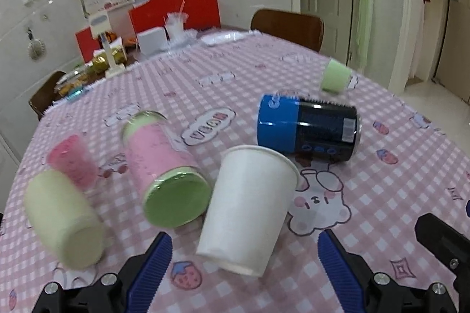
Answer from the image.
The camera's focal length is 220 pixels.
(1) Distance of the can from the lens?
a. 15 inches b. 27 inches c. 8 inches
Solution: c. 8 inches
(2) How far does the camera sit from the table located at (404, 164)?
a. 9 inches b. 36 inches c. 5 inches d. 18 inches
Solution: a. 9 inches
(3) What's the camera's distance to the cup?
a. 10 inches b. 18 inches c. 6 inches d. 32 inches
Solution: c. 6 inches
